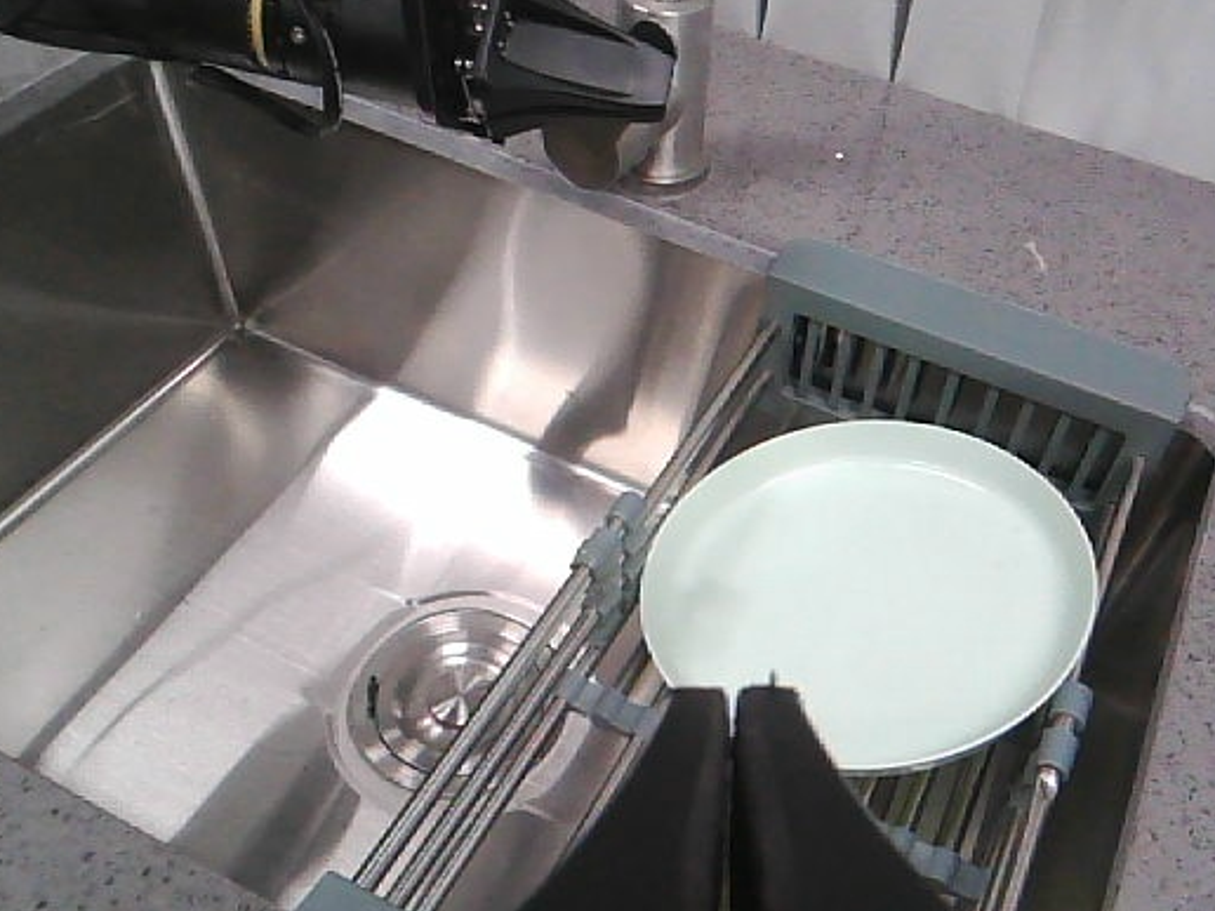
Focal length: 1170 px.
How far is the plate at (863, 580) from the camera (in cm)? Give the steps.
Physical span ≈ 17.5 cm
Edges: (688, 493), (1061, 679)
Apparent span = sqrt((1061 - 688)^2 + (679 - 493)^2) = 417 px
Depth = focal length * physical span / apparent span = 1170 * 17.5 / 417 = 49.1 cm
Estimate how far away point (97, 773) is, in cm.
56.5
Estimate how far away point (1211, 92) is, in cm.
57.9
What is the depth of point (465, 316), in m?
0.662
